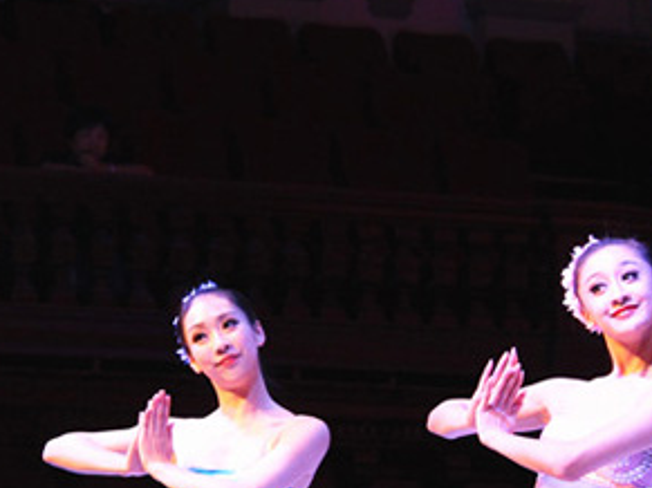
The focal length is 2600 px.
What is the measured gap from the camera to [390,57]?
41.7 feet

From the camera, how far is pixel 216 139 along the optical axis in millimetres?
10799

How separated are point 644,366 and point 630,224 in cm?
528

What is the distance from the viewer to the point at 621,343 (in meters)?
5.17

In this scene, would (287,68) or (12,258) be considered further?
(287,68)

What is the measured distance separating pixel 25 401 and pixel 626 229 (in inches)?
99.4

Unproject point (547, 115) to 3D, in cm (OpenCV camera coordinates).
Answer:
(104, -60, 1222)

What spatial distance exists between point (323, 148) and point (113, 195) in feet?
4.62

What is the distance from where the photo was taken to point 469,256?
10.2m

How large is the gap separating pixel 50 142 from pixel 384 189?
1.44 metres

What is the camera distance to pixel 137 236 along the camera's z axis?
982 cm

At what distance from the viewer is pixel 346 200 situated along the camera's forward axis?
10.1 meters

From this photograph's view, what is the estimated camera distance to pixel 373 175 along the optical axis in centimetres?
1092

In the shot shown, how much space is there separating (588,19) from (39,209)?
502 cm

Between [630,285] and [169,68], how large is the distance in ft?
21.0

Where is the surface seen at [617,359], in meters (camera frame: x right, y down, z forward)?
(0.58, 0.23, 5.21)

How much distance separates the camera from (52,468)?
31.1ft

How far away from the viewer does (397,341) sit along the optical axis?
396 inches

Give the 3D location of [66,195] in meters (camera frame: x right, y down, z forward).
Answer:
(-0.98, -0.18, 9.76)
